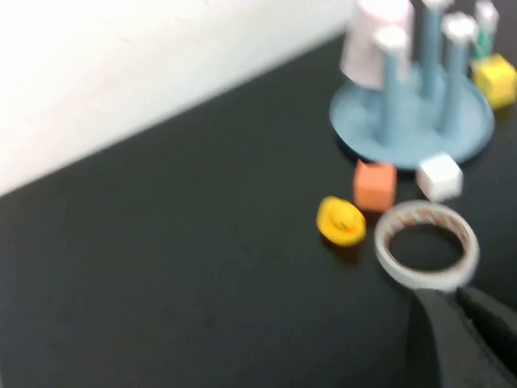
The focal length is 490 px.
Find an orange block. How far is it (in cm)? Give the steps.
Pixel: (374, 179)
Endpoints: (371, 210), (376, 164)
Size in the image = √((376 - 371)² + (210 - 164)²) = 46 px
Actual size ≈ 5.3 cm
Depth = focal length × actual size / size in the image = 490 × 5.3 / 46 = 56.5 cm
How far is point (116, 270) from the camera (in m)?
0.53
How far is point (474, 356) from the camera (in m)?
0.08
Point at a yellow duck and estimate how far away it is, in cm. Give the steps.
Pixel: (340, 221)
Endpoints: (317, 214), (365, 231)
Size in the image = √((365 - 317)² + (231 - 214)²) = 51 px
Actual size ≈ 5.3 cm
Depth = focal length × actual size / size in the image = 490 × 5.3 / 51 = 50.9 cm
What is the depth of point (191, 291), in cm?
50.2
